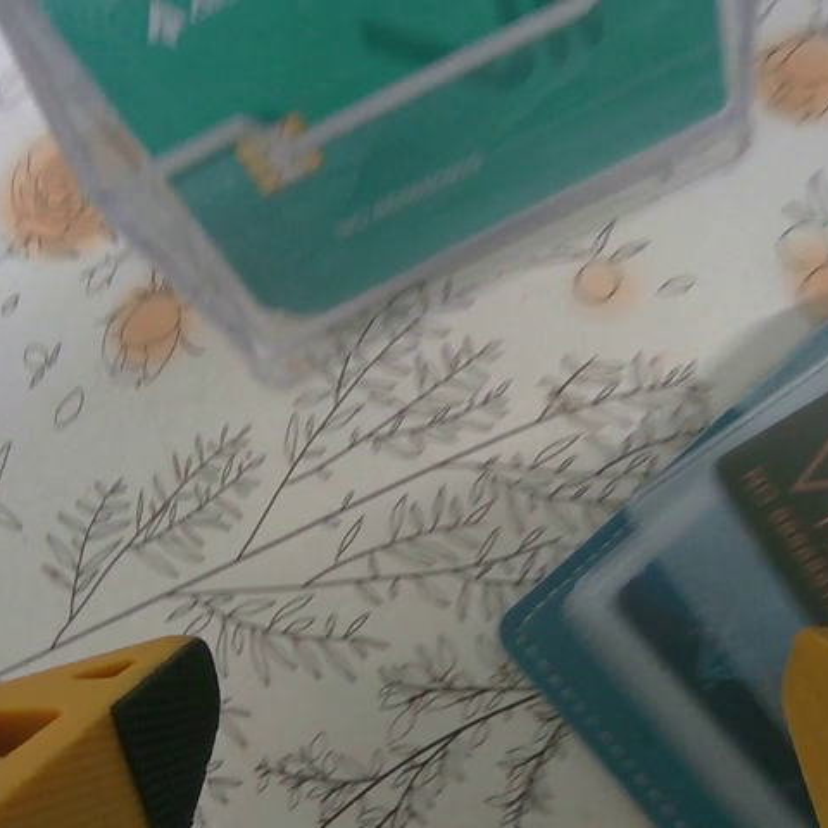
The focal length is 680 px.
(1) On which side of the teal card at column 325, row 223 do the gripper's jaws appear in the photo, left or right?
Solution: right
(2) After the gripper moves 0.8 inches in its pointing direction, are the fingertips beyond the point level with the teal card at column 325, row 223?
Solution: no
